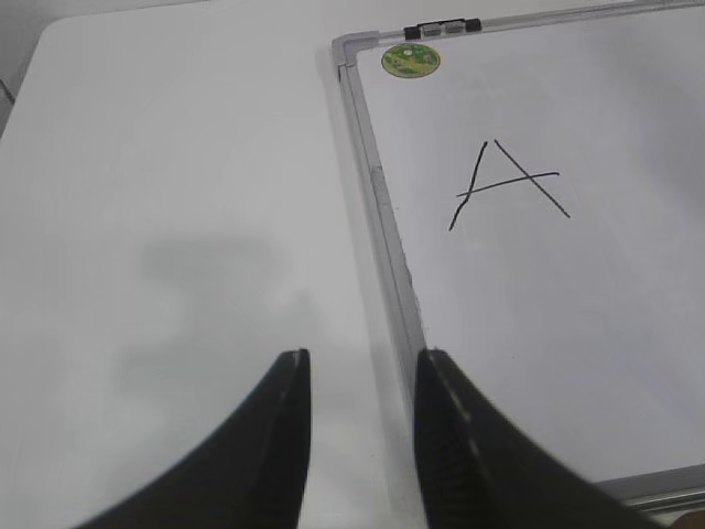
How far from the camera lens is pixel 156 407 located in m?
0.270

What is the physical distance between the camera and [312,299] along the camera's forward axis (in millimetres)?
304

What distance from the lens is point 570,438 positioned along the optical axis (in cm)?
24.8

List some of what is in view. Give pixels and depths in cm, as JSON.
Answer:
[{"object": "white table", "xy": [166, 222], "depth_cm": 33.7}]

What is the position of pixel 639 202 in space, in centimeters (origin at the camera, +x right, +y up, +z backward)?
(16.9, 2.8, -32.5)

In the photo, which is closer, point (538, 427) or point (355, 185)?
point (538, 427)

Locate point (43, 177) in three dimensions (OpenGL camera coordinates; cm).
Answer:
(-20.6, 4.7, -35.9)

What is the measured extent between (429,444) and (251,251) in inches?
9.32

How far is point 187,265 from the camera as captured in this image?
318 mm

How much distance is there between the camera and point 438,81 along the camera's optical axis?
394mm

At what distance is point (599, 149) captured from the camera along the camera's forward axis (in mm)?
350

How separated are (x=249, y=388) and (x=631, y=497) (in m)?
0.180

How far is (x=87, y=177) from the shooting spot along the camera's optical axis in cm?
35.9

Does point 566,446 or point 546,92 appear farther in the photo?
point 546,92

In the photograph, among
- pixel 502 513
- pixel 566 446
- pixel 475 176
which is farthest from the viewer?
pixel 475 176

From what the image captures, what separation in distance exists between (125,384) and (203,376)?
0.128 ft

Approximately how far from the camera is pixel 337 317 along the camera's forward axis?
297mm
